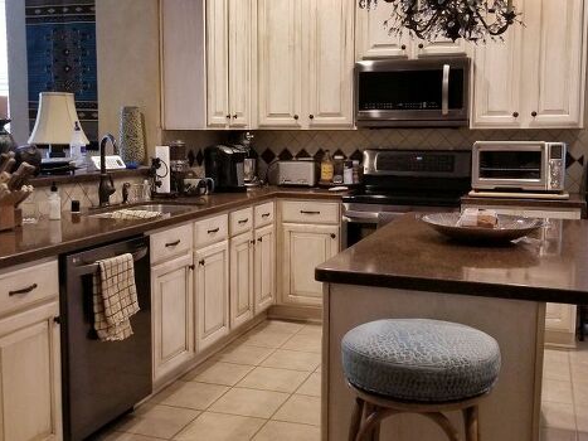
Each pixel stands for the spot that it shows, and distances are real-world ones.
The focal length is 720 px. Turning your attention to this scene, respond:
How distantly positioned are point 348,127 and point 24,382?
301 centimetres

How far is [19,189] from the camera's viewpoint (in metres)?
3.00

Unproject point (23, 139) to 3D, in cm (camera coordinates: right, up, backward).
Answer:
(-205, 62, -545)

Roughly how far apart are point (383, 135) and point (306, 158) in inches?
23.8

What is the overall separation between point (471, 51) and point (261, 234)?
5.85ft

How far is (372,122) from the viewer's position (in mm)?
4826

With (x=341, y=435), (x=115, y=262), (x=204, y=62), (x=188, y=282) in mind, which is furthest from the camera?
(x=204, y=62)

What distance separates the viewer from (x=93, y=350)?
9.39 feet

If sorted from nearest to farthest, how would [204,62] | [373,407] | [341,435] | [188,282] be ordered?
[373,407]
[341,435]
[188,282]
[204,62]

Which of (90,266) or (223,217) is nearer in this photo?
(90,266)

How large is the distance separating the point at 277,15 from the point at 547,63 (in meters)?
1.80

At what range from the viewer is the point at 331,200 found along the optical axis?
4745mm

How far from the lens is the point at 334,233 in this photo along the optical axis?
4.75 m

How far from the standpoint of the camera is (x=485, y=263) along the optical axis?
2309 millimetres

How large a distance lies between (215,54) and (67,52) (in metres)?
1.20

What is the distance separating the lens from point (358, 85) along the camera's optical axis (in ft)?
15.7

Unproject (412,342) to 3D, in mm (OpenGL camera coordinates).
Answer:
(313, -321, -1909)

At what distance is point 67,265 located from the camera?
2.68 metres

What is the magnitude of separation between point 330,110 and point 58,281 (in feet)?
8.97

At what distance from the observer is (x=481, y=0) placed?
102 inches

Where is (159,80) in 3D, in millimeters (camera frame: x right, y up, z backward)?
(-873, 910, -4668)

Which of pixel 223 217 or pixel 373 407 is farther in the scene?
pixel 223 217
